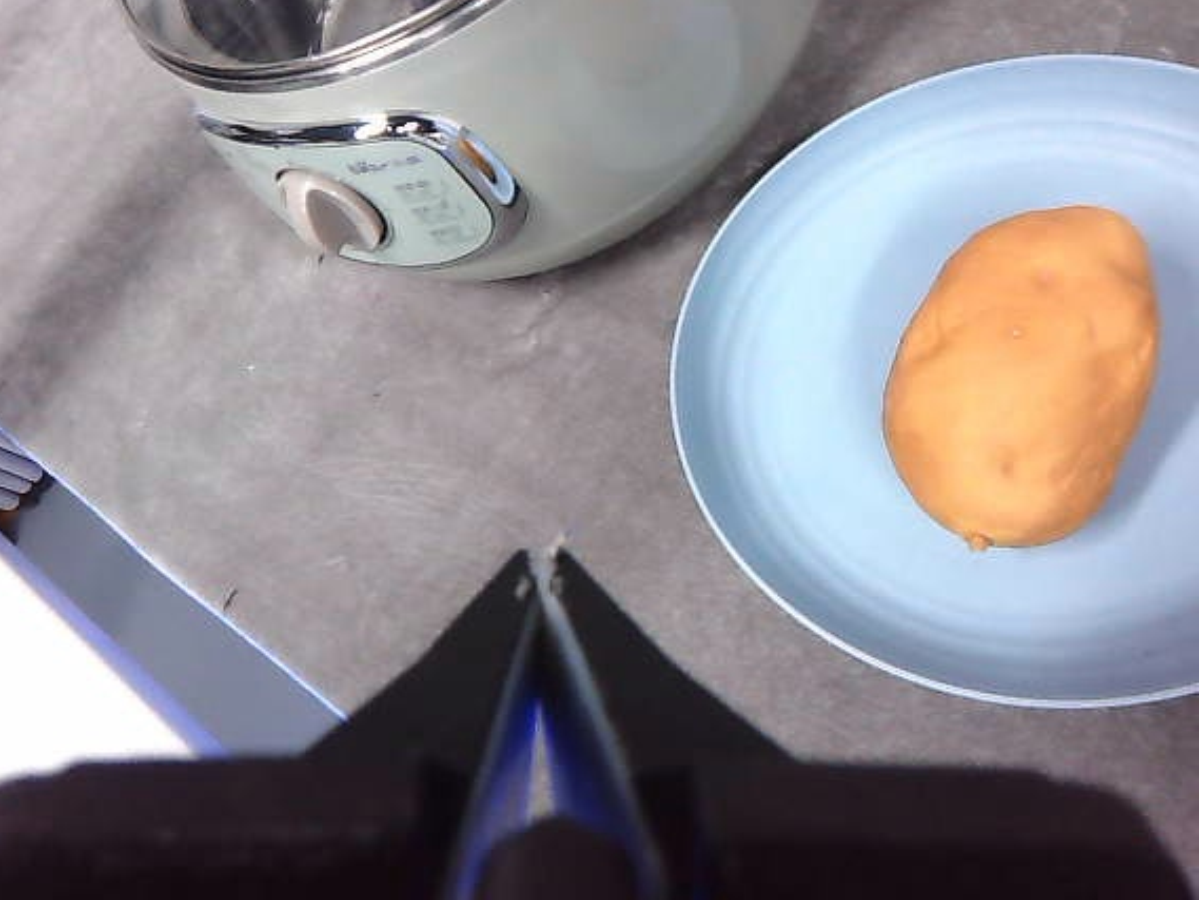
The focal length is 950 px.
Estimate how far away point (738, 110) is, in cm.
32.8
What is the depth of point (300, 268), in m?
0.447
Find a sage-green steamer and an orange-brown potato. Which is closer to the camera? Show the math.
Sage-green steamer: at (567, 100), depth ≈ 28.7 cm
Orange-brown potato: at (1025, 401), depth ≈ 23.3 cm
Compare the depths: 23.3 < 28.7
Closer: orange-brown potato
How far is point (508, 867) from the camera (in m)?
0.068
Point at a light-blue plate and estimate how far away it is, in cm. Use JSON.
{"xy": [799, 395], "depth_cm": 31.5}
